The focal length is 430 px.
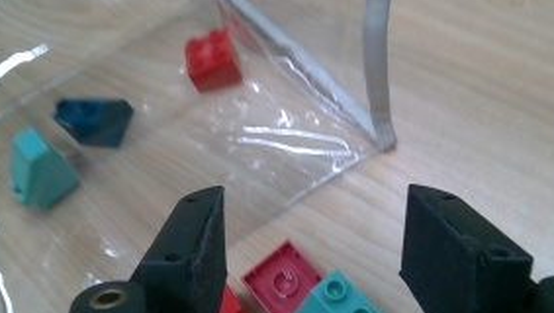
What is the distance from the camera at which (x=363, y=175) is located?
0.242 meters

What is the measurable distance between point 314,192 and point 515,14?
0.184 metres

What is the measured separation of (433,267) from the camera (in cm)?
8.4

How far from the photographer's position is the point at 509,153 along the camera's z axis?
0.234m

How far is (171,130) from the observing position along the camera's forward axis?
283mm

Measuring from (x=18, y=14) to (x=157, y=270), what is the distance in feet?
1.330

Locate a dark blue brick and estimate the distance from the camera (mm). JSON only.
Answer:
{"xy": [94, 118], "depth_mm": 268}

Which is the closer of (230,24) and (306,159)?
(306,159)

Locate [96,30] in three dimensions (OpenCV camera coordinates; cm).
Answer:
(-14.6, -10.2, 35.3)

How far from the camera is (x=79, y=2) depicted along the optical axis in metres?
0.378

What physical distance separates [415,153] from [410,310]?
8.9cm

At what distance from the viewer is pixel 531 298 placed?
67 millimetres

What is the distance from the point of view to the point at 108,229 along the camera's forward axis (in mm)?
250

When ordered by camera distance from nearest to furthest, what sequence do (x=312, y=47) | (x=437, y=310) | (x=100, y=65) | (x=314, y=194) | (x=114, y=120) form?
(x=437, y=310), (x=314, y=194), (x=114, y=120), (x=312, y=47), (x=100, y=65)

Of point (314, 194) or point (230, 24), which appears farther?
point (230, 24)

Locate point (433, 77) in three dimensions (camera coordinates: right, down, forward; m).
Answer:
(0.098, -0.049, 0.270)

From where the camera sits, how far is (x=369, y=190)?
236mm

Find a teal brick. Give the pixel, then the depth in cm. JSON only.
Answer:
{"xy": [38, 171], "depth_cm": 24.8}

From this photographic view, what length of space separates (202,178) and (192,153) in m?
0.021

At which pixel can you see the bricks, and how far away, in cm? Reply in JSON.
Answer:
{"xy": [282, 282], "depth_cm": 20.9}
